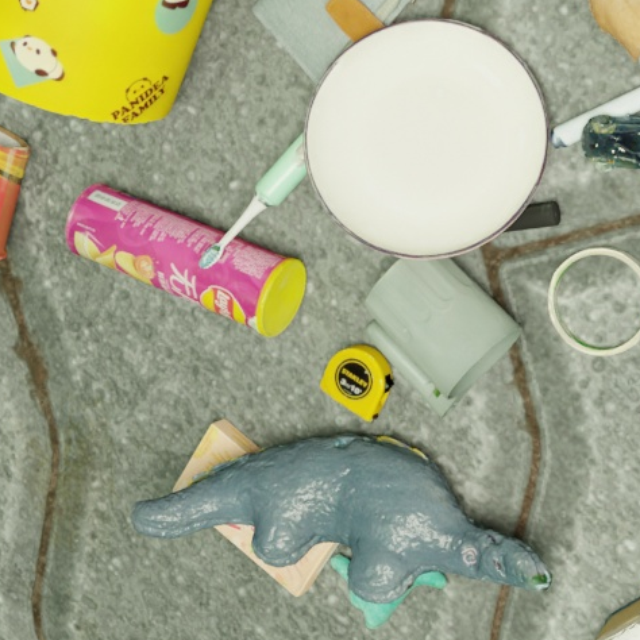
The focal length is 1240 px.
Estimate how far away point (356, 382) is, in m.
1.049
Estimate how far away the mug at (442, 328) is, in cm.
101.0
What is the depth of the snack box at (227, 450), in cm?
112.7
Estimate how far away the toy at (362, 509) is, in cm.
103.1
